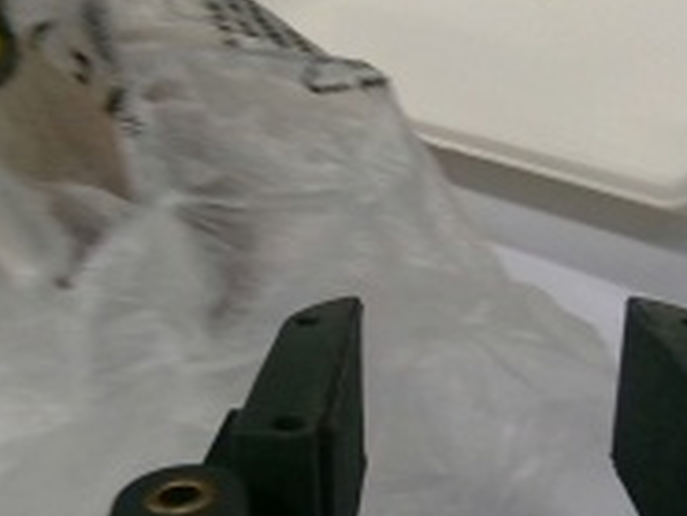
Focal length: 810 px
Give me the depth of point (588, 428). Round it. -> 16 cm.
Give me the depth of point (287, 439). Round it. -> 7 cm.
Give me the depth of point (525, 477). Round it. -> 16 cm.
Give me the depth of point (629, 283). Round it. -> 20 cm.
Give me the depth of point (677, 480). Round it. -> 8 cm.
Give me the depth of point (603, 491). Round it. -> 16 cm.
